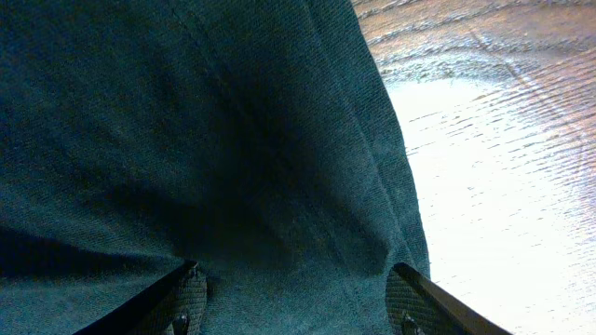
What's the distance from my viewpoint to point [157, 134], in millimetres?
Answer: 75 millimetres.
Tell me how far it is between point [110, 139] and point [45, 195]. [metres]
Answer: The distance is about 0.024 metres.
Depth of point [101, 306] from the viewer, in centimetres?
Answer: Depth: 9.8 centimetres.
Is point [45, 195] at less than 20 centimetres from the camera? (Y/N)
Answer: Y
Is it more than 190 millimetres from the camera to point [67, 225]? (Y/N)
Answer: N
